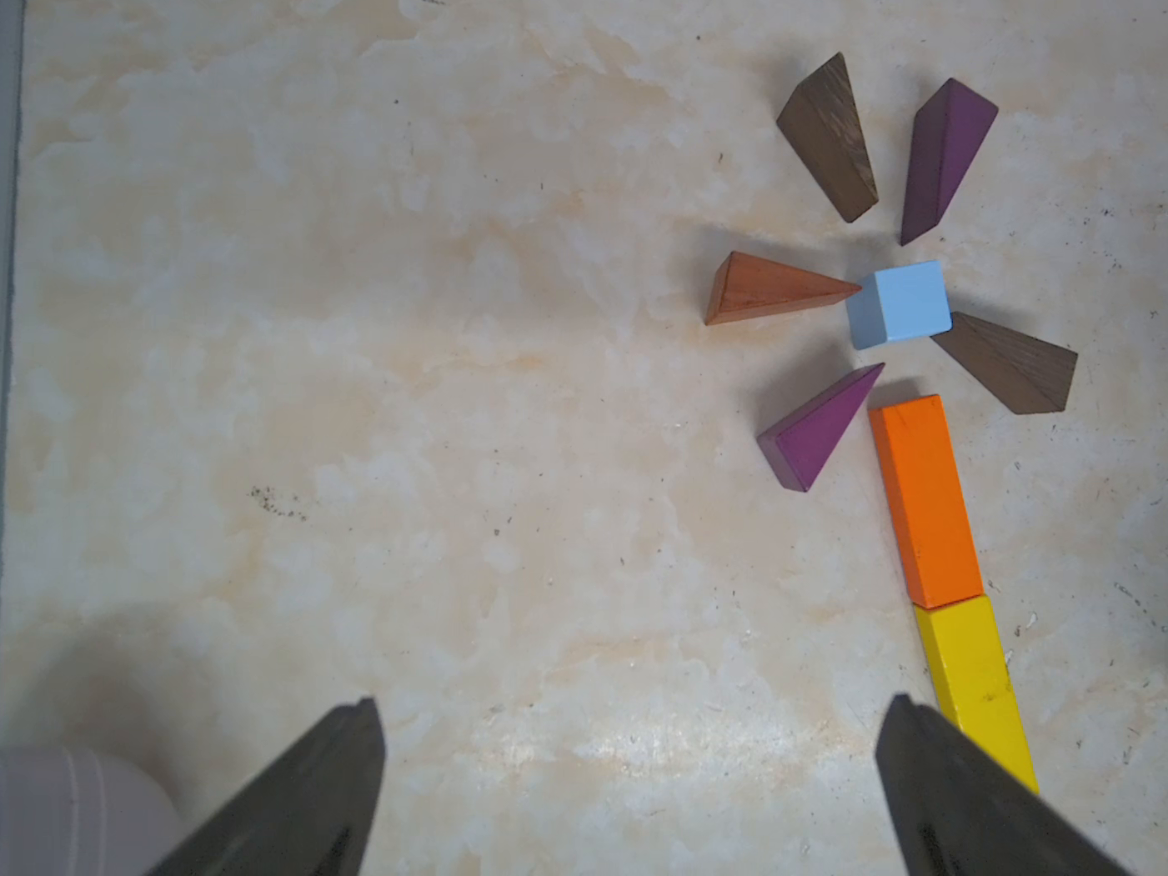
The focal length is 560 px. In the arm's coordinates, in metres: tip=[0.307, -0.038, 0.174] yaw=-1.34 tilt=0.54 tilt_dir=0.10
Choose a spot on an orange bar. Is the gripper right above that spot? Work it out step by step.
Orange bar: at (924, 498)
Where the gripper would land: (587, 549)
Gap right in the image ≈ 0.152 m
Gap up in the image ≈ 0.023 m
Image right, in the arm's axes = (cos(yaw), sin(yaw)) = (cos(-1.34), sin(-1.34)) = (0.229, -0.973)
Image up, in the arm's axes = (-sin(yaw), cos(yaw)) = (0.973, 0.229)
Move = gap right * image right + gap up * image up = 0.152 * (0.229, -0.973) + 0.023 * (0.973, 0.229) = (0.057, -0.143) m
New position = tip + move = (0.307, -0.038) + (0.057, -0.143) = (0.364, -0.181) m
Length of the move = sqrt(0.057^2 + (-0.143)^2) = 0.154 m
Lined up (within 0.02 m)? 0.154 >= 0.02, so no
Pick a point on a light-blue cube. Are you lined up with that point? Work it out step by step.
Light-blue cube: at (904, 306)
Where the gripper would land: (587, 549)
Gap right in the image ≈ 0.134 m
Gap up in the image ≈ 0.100 m
Image right, in the arm's axes = (cos(yaw), sin(yaw)) = (cos(-1.34), sin(-1.34)) = (0.229, -0.973)
Image up, in the arm's axes = (-sin(yaw), cos(yaw)) = (0.973, 0.229)
Move = gap right * image right + gap up * image up = 0.134 * (0.229, -0.973) + 0.100 * (0.973, 0.229) = (0.128, -0.107) m
New position = tip + move = (0.307, -0.038) + (0.128, -0.107) = (0.435, -0.145) m
Length of the move = sqrt(0.128^2 + (-0.107)^2) = 0.167 m
Lined up (within 0.02 m)? 0.167 >= 0.02, so no
